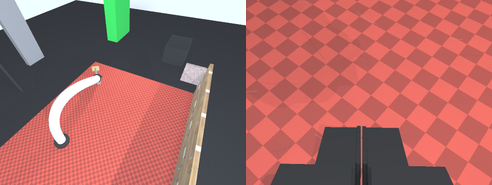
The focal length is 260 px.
1. Report the depth value at the spot at pixel (250, 99).
It's 7.1 in away.
2. Let me know the depth of the spot at pixel (462, 143).
Around 6.7 in.
3. Guess how far the spot at pixel (383, 62) is from the lens.
The depth is 8.1 in.
4. I want the depth gap: how far behind the spot at pixel (459, 131) is the spot at pixel (277, 42)?
Depth difference is 1.4 in.
5. Can you tell if the spot at pixel (342, 92) is more than 10 in away from the camera?
no
